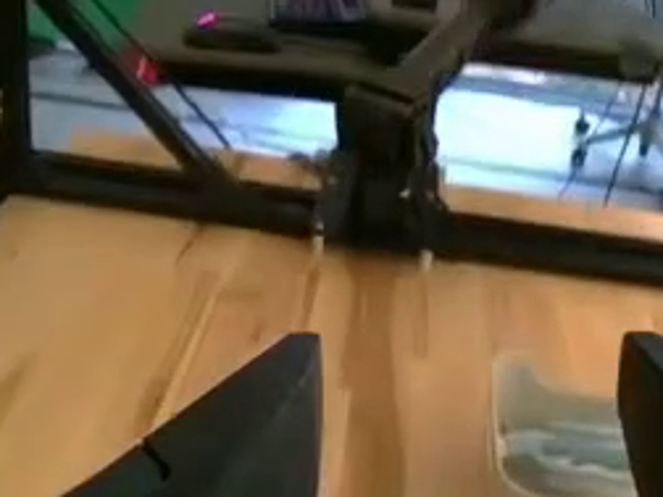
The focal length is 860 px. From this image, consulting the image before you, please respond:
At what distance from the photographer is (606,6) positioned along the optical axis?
1.322 m

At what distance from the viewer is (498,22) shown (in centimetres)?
88.8

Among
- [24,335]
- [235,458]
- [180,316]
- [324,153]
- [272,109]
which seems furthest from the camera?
[272,109]

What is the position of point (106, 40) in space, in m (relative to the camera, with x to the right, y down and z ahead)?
(-0.202, -0.188, 0.783)

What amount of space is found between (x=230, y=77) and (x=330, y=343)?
531mm

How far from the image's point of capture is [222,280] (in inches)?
30.10

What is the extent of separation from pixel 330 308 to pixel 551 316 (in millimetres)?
203

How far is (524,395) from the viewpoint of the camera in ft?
1.920

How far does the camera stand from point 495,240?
85.8cm

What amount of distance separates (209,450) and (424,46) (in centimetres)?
79.6

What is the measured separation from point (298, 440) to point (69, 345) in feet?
1.991

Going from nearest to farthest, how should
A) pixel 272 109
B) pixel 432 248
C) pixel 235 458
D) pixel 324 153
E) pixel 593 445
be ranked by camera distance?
pixel 235 458 → pixel 593 445 → pixel 432 248 → pixel 324 153 → pixel 272 109

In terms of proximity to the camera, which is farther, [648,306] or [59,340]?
[648,306]

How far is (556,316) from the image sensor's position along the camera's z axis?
76.8 cm

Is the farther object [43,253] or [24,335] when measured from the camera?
[43,253]

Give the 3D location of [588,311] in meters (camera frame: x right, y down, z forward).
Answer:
(0.239, 0.059, 0.779)

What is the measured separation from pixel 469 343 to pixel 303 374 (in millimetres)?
640

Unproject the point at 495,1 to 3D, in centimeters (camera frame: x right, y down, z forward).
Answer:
(17.5, -26.3, 88.7)

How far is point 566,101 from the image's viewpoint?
375.2 centimetres

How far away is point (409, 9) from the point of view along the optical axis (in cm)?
113.5

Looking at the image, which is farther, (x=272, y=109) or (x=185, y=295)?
(x=272, y=109)

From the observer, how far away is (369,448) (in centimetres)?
59.6

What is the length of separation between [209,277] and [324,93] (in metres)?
0.450
